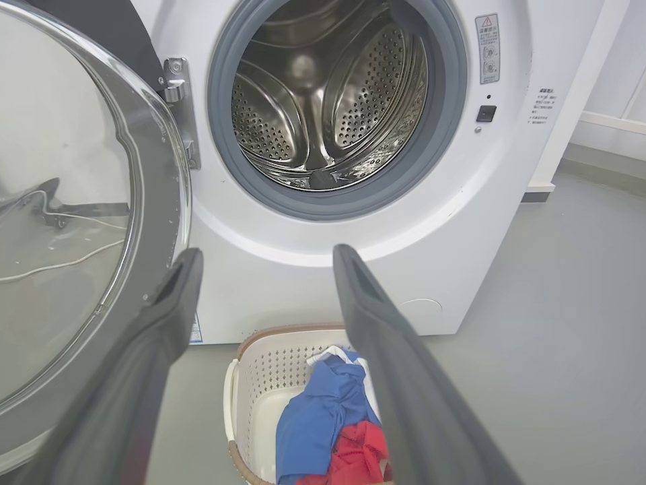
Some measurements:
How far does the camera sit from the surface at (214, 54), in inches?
Looks like 14.9 inches.
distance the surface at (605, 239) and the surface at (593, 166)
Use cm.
Around 60.4 centimetres, point to point.
